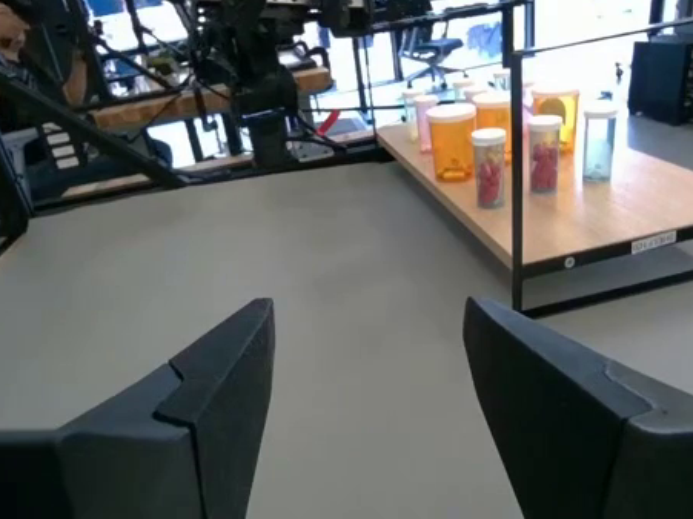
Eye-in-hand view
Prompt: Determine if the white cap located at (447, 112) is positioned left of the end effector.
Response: No.

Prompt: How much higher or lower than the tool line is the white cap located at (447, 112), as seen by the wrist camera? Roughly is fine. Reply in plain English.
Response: Estimate: 4 millimetres up.

